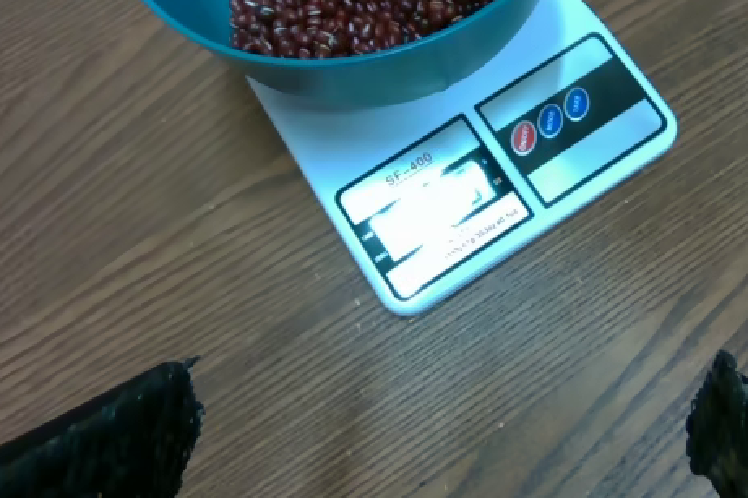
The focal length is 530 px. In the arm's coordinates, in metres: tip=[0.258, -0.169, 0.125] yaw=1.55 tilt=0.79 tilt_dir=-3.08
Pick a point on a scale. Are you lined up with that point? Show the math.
Scale: at (492, 172)
Spot straight below the gripper: (477, 393)
Error right in the image ≈ 0.007 m
Error up in the image ≈ 0.090 m
Image right, in the arm's axes = (cos(yaw), sin(yaw)) = (cos(1.55), sin(1.55)) = (0.021, 1.000)
Image up, in the arm's axes = (-sin(yaw), cos(yaw)) = (-1.000, 0.021)
Move = error right × image right + error up × image up = 0.007 × (0.021, 1.000) + 0.090 × (-1.000, 0.021) = (-0.090, 0.009) m
Goal = tip + move = (0.258, -0.169) + (-0.090, 0.009) = (0.168, -0.160) m
Distance to move = √((-0.090)² + 0.009²) = 0.090 m
Lined up (within 0.02 m)? 0.090 ≥ 0.02, so no
